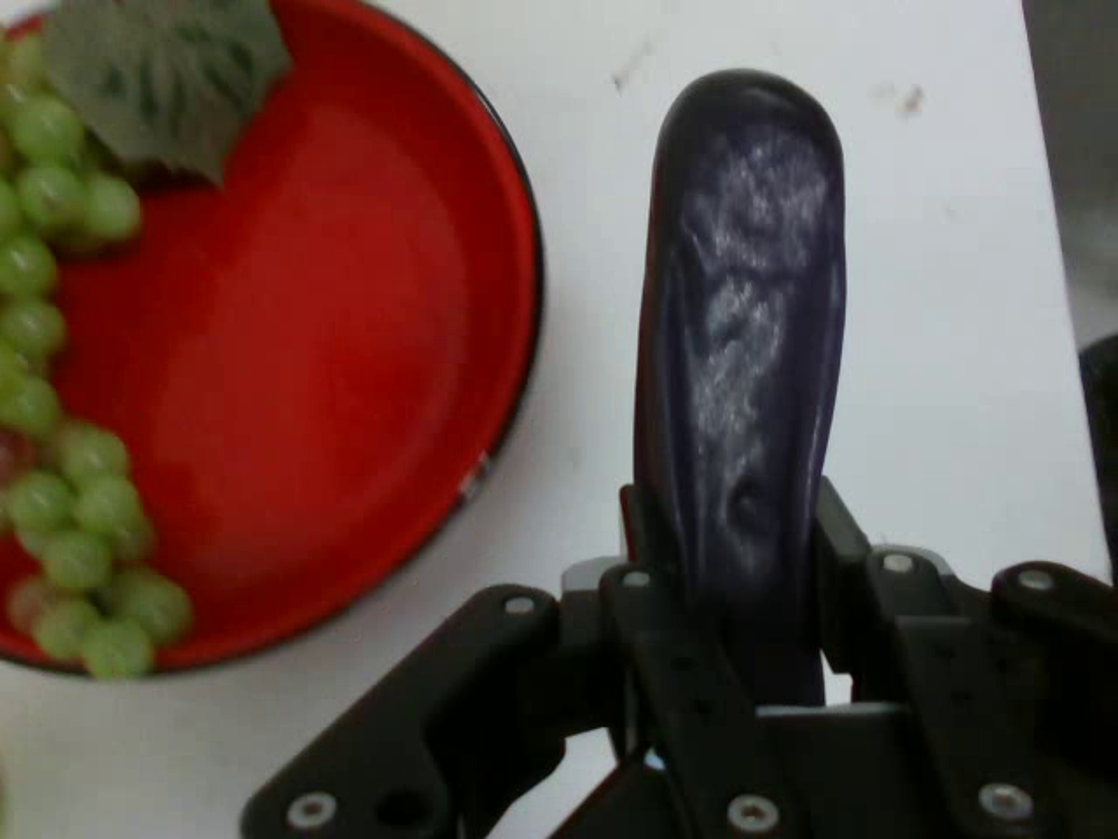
1. The eggplant: how wide (millimetres)? Answer in JSON.
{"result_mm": 33}
2. So how far away from us is the eggplant in this picture (millimetres)? Answer in JSON.
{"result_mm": 170}
3. Actual length of the eggplant, please. Answer in millimetres. Answer in JSON.
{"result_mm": 89}
